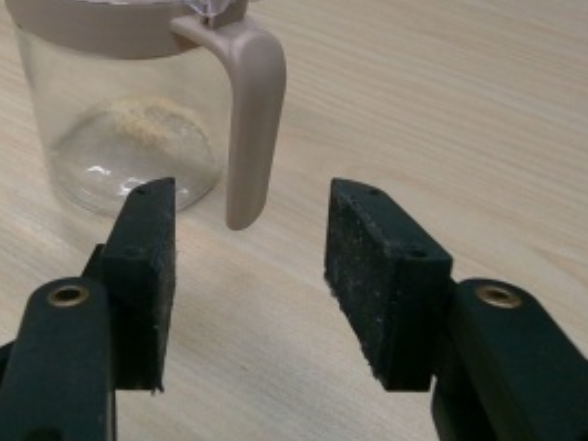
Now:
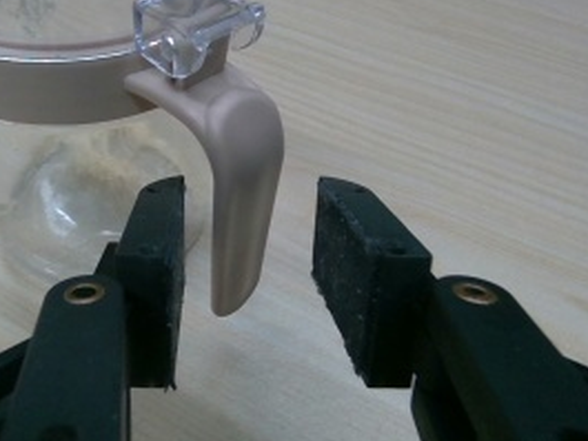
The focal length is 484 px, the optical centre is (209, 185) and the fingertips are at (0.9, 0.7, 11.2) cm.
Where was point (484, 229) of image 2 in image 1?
[464, 193]
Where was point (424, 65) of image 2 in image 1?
[421, 61]
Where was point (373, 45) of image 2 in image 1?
[376, 42]
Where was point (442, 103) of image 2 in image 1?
[435, 92]
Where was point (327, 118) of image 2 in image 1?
[330, 98]
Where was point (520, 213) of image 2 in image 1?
[497, 183]
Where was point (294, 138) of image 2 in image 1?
[300, 112]
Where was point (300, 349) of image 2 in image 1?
[304, 275]
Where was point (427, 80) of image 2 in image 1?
[422, 73]
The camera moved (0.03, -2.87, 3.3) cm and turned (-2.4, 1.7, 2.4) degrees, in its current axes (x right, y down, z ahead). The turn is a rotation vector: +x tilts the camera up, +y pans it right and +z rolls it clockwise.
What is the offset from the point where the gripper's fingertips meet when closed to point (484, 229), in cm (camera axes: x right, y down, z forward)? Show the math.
Same point in image 1: (464, 193)
Lens distortion: small
Corrected for the turn = (464, 193) rotated by (2.4, -1.7, -2.4) degrees = (446, 163)
Shift in y = 163 - 229 = -66 px
Pixels from centre = 163 - 185 = -22 px
Depth = (focal length * move down - pixels from centre * move ahead) / shift = (484 * (-2.87) - (-22) * 3.3) / (-66) = (-1389.08 - (-72.6)) / (-66) = -1316.48 / (-66) = 19.9 cm
Right of the camera = (x - centre x) * depth / focal length = (484 - 209) * 19.9 / 484 = 11.3 cm
Down from the camera = (y - centre y) * depth / focal length = (229 - 185) * 19.9 / 484 = 1.8 cm
From the fingertips = (right, down, depth) - fingertips = (11.3, 1.8, 19.9) - (0.9, 0.7, 11.2) = (10.4, 1.1, 8.7) cm
Between the fingers? no
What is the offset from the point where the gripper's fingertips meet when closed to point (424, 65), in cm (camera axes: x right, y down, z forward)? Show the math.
Same point in image 1: (421, 61)
Lens distortion: small
Corrected for the turn = (421, 61) rotated by (2.4, -1.7, -2.4) degrees = (401, 32)
Shift in y = 32 - 65 = -33 px
Pixels from centre = 32 - 185 = -153 px
Depth = (focal length * move down - pixels from centre * move ahead) / shift = (484 * (-2.87) - (-153) * 3.3) / (-33) = (-1389.08 - (-504.9)) / (-33) = -884.18 / (-33) = 26.8 cm
Right of the camera = (x - centre x) * depth / focal length = (424 - 209) * 26.8 / 484 = 11.9 cm
Down from the camera = (y - centre y) * depth / focal length = (65 - 185) * 26.8 / 484 = -6.6 cm
From the fingertips = (right, down, depth) - fingertips = (11.9, -6.6, 26.8) - (0.9, 0.7, 11.2) = (11.0, -7.3, 15.6) cm
Between the fingers? no
